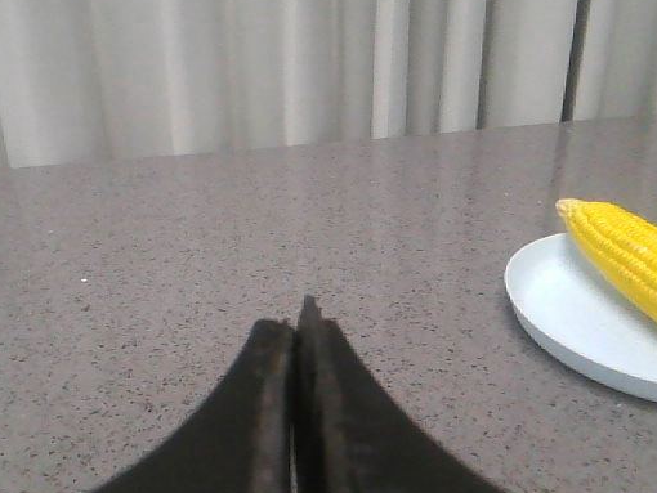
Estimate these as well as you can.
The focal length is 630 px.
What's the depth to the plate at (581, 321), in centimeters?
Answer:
Close to 41 cm.
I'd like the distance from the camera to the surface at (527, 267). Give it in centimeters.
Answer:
It's roughly 45 cm from the lens.
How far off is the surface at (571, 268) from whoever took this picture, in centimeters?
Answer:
47 cm or so.
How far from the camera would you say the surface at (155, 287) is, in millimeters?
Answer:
Maybe 457 mm.
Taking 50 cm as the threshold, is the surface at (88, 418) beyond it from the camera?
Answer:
no
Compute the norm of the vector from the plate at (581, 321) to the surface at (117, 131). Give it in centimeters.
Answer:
Somewhere around 54 cm.
